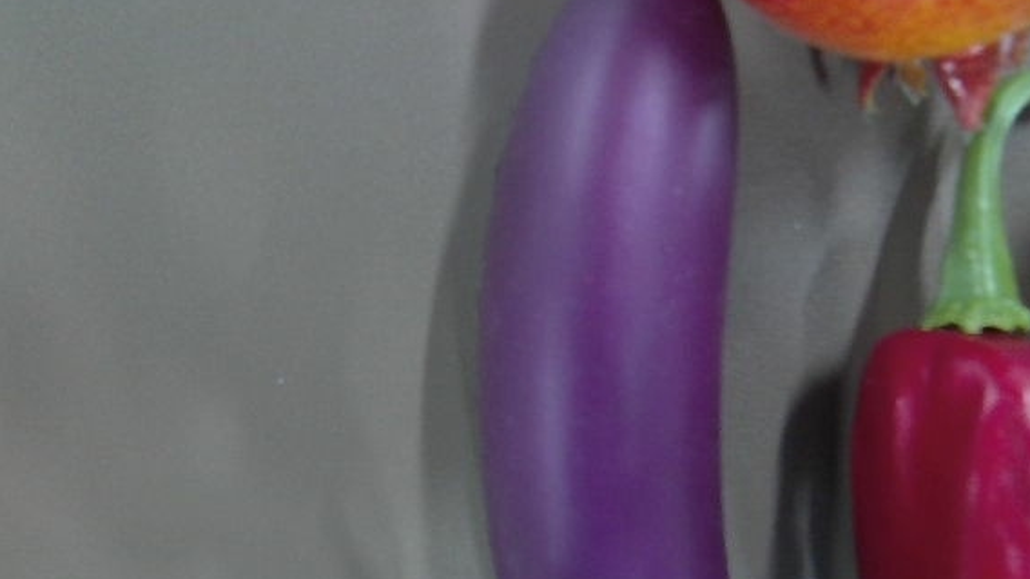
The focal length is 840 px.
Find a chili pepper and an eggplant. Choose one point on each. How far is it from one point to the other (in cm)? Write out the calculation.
Chili pepper: at (981, 443), depth ≈ 12.6 cm
Eggplant: at (602, 298), depth ≈ 12.3 cm
Gap in the image plane ≈ 6.1 cm
Depth gap = 12.6 − 12.3 = 0.3 cm
Distance = √(gap in the image plane² + depth gap²) = √(6.1² + 0.3²) = 6.1 cm
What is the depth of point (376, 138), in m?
0.156
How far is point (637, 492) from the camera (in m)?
0.126
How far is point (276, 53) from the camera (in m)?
0.154
